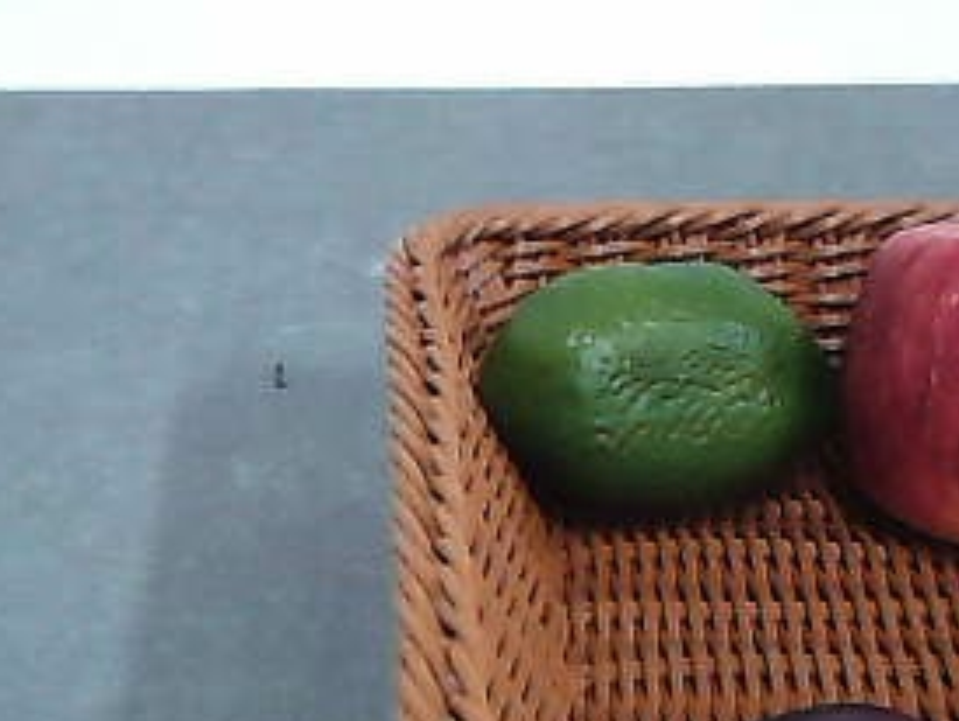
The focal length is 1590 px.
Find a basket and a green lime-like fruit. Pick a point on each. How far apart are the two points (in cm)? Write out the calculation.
Basket: at (572, 652), depth ~ 33.5 cm
Green lime-like fruit: at (642, 383), depth ~ 35.0 cm
Difference in the image plane ~ 6.1 cm
Depth difference = 35.0 - 33.5 = 1.5 cm
Straight-line distance = sqrt(difference in the image plane**2 + depth difference**2) = sqrt(6.1**2 + 1.5**2) = 6.3 cm
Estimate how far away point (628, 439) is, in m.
0.350
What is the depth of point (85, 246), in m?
0.557
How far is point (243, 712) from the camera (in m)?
0.337
